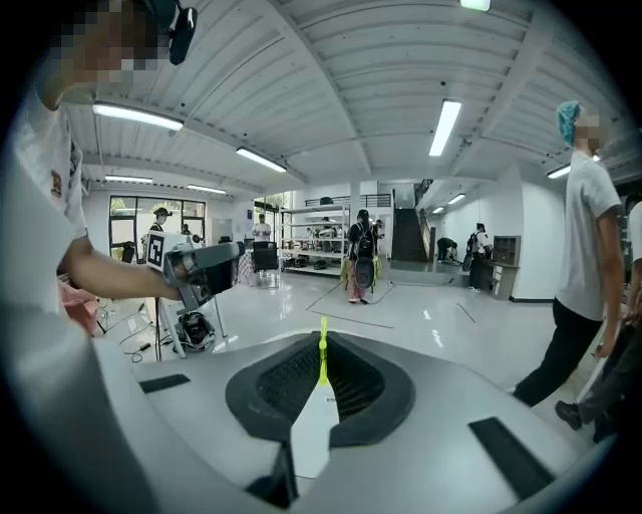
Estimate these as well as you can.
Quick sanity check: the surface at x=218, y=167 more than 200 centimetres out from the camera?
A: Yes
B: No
A
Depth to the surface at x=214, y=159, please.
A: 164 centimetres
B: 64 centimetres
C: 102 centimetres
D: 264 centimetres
D
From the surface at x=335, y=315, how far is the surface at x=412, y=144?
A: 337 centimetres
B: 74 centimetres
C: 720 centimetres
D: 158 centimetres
A
